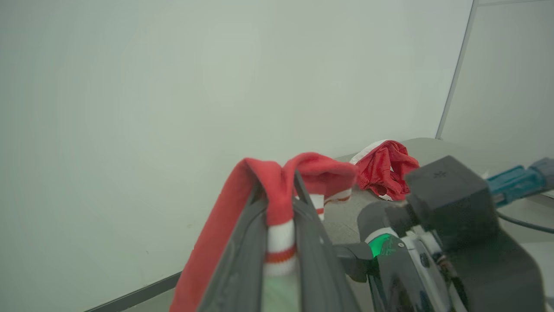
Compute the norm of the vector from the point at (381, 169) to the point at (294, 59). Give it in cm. 41.7 centimeters
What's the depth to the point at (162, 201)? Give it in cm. 56.4 centimeters
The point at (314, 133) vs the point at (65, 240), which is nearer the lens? the point at (65, 240)
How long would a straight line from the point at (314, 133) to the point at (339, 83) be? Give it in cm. 21.5 centimeters
